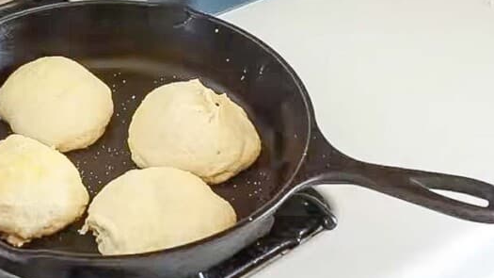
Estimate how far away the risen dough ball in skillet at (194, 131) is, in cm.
57.9
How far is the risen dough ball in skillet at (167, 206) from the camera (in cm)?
51.9
